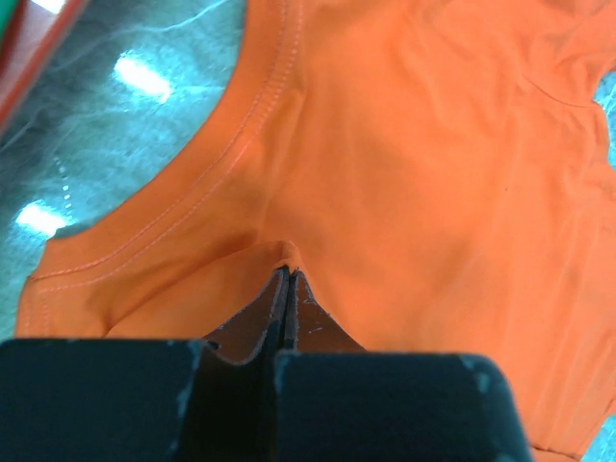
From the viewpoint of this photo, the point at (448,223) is twenty-nine centimetres away.
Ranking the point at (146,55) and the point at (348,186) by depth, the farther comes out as the point at (348,186).
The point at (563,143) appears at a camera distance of thirty-one centimetres.
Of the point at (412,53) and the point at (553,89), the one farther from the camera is the point at (553,89).
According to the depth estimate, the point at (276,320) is nine centimetres from the camera.
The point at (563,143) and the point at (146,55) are thirty-two centimetres apart.
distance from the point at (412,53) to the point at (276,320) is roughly twenty-one centimetres
